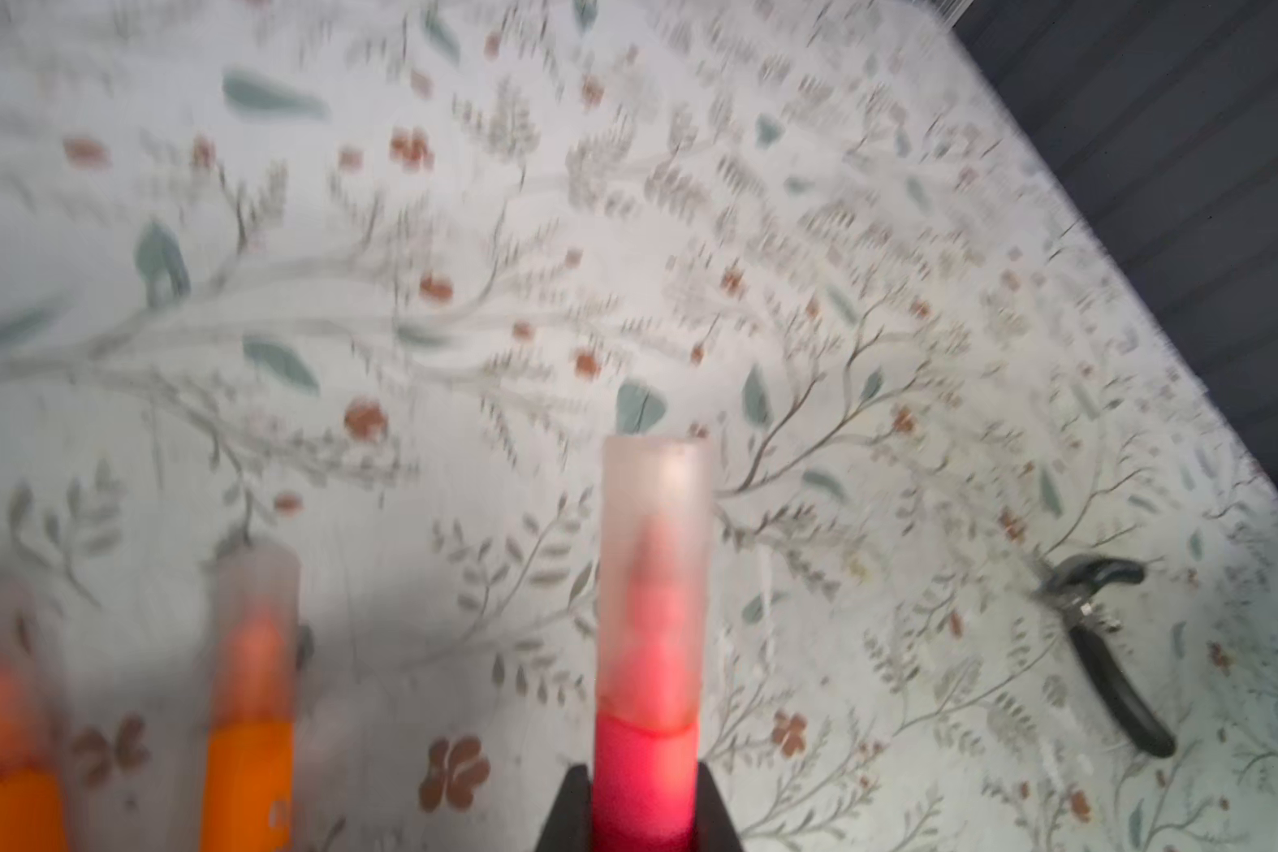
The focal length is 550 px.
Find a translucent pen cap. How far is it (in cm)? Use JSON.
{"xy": [251, 598], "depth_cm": 12.9}
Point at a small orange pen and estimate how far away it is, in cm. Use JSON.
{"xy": [246, 812], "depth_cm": 10.6}
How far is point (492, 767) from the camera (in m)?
0.138
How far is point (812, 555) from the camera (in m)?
0.211
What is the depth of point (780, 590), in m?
0.198
